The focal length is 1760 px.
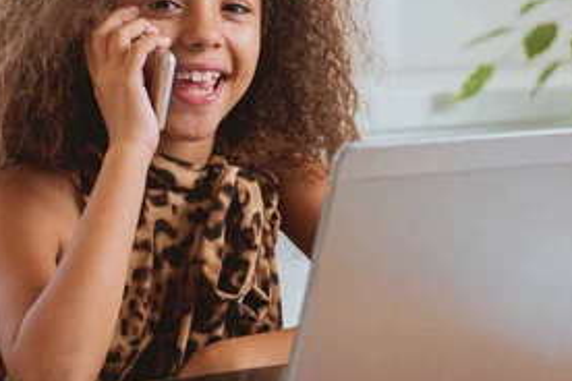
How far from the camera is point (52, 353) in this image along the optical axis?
4.58 ft

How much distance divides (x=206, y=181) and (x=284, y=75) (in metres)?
0.20

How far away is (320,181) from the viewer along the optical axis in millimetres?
1801

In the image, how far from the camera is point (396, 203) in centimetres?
111

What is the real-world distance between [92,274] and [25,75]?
268mm

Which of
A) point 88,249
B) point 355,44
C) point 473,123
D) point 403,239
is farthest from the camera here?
point 473,123

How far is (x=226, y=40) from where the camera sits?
1621mm

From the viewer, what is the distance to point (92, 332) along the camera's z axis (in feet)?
4.68

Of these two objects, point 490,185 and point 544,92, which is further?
point 544,92

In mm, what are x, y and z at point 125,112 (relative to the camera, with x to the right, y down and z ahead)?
(-140, -68, 1532)

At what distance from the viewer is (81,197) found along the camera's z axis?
160cm

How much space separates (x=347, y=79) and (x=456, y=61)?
1.21 metres

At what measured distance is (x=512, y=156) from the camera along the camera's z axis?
1141 mm

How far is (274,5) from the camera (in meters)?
1.79

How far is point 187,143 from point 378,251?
0.58 m

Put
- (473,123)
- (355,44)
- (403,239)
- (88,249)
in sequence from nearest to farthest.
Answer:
(403,239)
(88,249)
(355,44)
(473,123)

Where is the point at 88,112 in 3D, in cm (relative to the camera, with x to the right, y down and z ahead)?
(-19, -7, 168)

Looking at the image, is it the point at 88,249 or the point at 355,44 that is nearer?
the point at 88,249

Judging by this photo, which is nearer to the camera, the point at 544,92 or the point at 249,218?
the point at 249,218

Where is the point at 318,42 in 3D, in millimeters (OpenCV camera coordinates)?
(33, -153, 1805)

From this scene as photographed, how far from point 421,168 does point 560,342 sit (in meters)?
0.20

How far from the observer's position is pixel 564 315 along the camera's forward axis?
1223 millimetres

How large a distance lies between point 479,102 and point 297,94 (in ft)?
3.82
